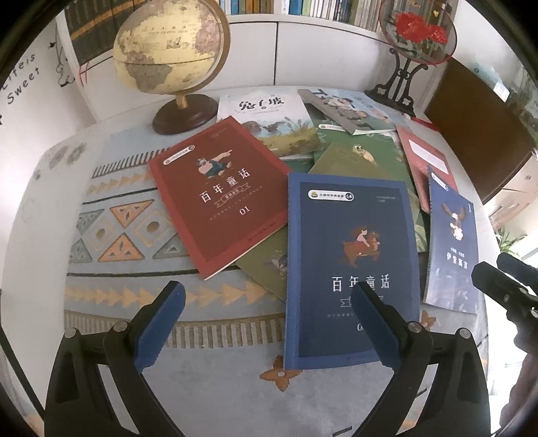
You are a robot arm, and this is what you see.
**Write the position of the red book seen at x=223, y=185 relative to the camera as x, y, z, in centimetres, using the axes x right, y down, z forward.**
[-5.8, -5.1, 26.8]

